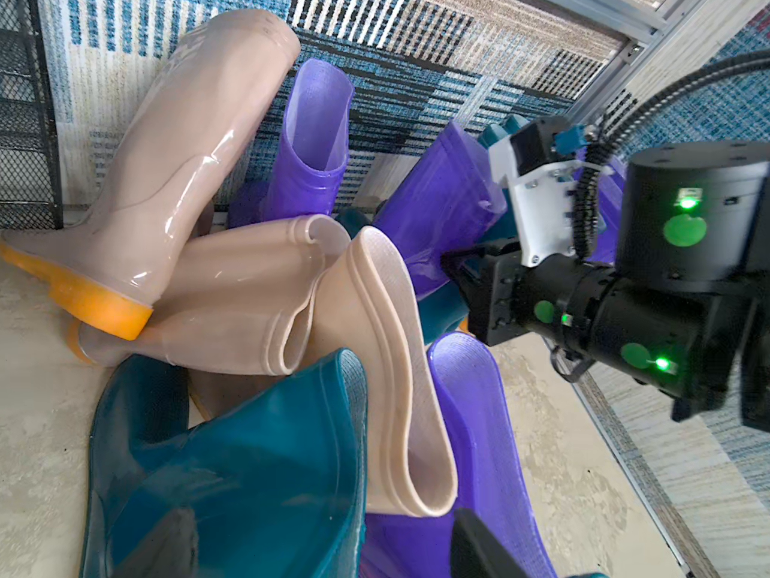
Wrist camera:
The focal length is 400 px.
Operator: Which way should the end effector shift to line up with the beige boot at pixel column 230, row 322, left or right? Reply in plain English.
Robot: Compared with the jaws, the beige boot at pixel column 230, row 322 is off to the left.
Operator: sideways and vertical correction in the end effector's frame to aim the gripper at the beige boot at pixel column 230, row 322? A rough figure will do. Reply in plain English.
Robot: The alignment correction needed for the beige boot at pixel column 230, row 322 in the gripper's frame is 69 millimetres to the left and 58 millimetres down.
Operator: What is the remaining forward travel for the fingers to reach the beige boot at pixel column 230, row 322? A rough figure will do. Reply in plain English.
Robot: To be level with the beige boot at pixel column 230, row 322, the gripper must still advance 194 millimetres.
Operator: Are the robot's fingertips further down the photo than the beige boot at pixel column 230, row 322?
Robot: Yes.
